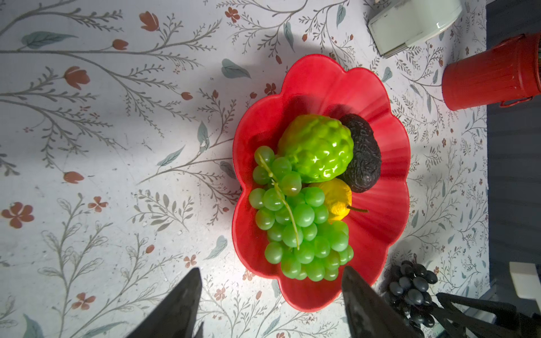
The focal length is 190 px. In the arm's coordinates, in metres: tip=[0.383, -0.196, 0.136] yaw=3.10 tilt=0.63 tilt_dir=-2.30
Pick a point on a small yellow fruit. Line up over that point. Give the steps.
Small yellow fruit: pixel (337, 190)
Spot straight below the gripper: (232, 235)
Error right in the image: about 0.115 m
Error up in the image: about 0.030 m
Image right, in the arm's axes = (cos(yaw), sin(yaw)) = (cos(3.10), sin(3.10)) = (-0.999, 0.042)
Image up, in the arm's axes = (-sin(yaw), cos(yaw)) = (-0.042, -0.999)
Move = error right * image right + error up * image up = 0.115 * (-0.999, 0.042) + 0.030 * (-0.042, -0.999) = (-0.116, -0.025) m
Target = tip + move = (0.383, -0.196) + (-0.116, -0.025) = (0.267, -0.221) m
Distance to move = sqrt((-0.116)^2 + (-0.025)^2) = 0.119 m
Already lined up (within 0.02 m)? 0.119 >= 0.02, so no
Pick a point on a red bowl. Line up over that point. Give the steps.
Red bowl: pixel (320, 89)
Spot straight below the gripper: (232, 235)
Error right in the image: about 0.106 m
Error up in the image: about 0.138 m
Image right, in the arm's axes = (cos(yaw), sin(yaw)) = (cos(3.10), sin(3.10)) = (-0.999, 0.042)
Image up, in the arm's axes = (-sin(yaw), cos(yaw)) = (-0.042, -0.999)
Move = error right * image right + error up * image up = 0.106 * (-0.999, 0.042) + 0.138 * (-0.042, -0.999) = (-0.112, -0.133) m
Target = tip + move = (0.383, -0.196) + (-0.112, -0.133) = (0.271, -0.329) m
Distance to move = sqrt((-0.112)^2 + (-0.133)^2) = 0.174 m
Already lined up (within 0.02 m)? 0.174 >= 0.02, so no
